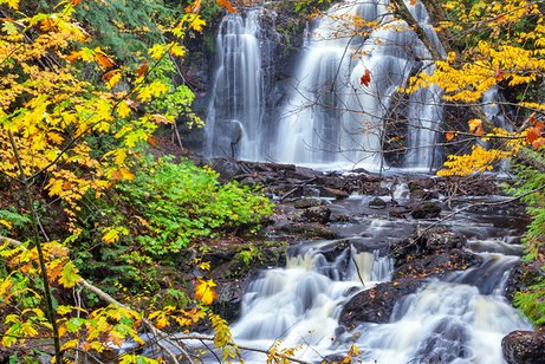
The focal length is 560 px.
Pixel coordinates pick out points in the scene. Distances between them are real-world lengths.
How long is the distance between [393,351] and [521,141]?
4237mm

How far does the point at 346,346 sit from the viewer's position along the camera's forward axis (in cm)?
822

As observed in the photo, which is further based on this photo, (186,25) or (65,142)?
(65,142)

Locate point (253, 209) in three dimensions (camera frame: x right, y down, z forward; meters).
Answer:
(-0.42, 0.60, 12.07)

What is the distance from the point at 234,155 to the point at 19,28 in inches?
694

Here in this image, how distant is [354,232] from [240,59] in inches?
441

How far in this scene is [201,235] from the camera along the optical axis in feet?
35.4

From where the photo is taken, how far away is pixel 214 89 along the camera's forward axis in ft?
68.8

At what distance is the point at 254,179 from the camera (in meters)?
15.6

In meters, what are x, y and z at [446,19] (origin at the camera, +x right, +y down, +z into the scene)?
(2.62, -2.46, 8.43)

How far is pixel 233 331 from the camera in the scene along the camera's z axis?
9133 mm

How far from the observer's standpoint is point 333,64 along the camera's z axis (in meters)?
19.5

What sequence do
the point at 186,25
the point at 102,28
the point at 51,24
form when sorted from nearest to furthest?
the point at 51,24 → the point at 186,25 → the point at 102,28

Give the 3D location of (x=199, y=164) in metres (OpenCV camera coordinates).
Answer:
(-2.36, -0.56, 17.81)

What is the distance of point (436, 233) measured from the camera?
10509 millimetres

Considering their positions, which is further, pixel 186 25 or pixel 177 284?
pixel 177 284

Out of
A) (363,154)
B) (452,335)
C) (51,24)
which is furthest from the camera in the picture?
(363,154)

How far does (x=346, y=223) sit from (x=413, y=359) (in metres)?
4.79

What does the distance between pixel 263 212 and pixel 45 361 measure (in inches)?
227

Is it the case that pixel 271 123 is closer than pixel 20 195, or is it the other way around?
pixel 20 195

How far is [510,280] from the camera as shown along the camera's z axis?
882 centimetres

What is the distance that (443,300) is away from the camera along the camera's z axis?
868cm

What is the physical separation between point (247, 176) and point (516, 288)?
8486 millimetres
